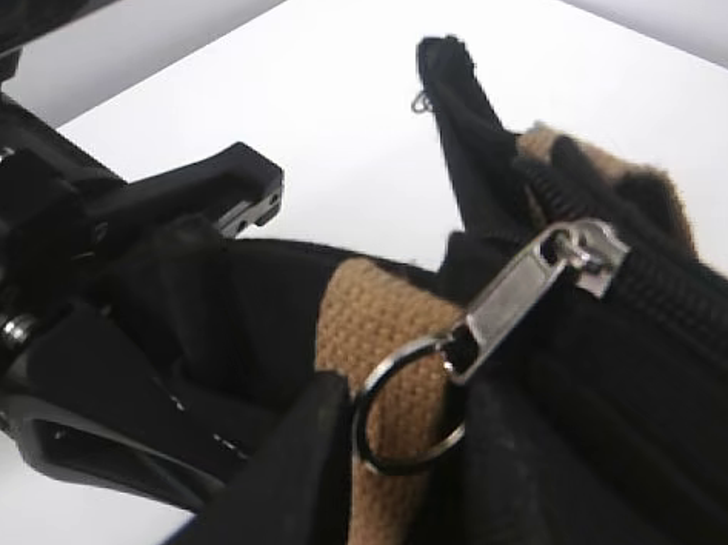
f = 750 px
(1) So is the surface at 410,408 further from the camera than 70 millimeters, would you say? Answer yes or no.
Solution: Yes
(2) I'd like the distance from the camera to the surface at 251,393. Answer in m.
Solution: 0.16 meters from the camera.
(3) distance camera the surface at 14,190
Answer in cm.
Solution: Roughly 18 centimeters.
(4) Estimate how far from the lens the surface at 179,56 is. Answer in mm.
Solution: Somewhere near 632 millimeters.
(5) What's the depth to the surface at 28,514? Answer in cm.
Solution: Estimated at 37 centimeters.
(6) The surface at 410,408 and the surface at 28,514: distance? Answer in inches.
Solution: Estimated: 13 inches.
